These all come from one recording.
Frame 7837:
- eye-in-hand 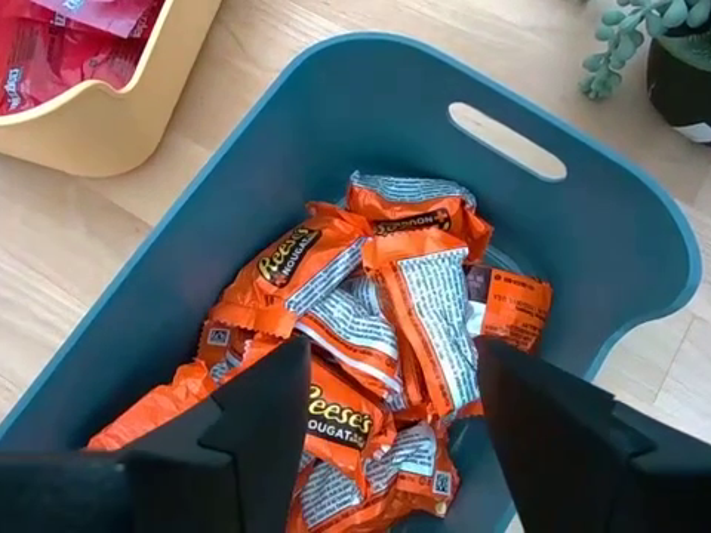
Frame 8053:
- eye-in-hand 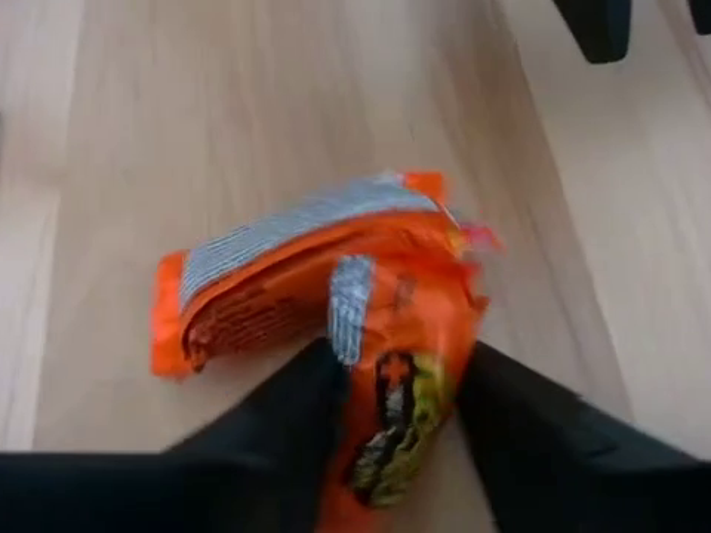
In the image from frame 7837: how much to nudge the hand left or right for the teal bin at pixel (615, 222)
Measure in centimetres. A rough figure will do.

Right: 8 centimetres

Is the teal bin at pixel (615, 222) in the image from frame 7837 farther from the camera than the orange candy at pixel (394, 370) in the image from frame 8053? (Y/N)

Y

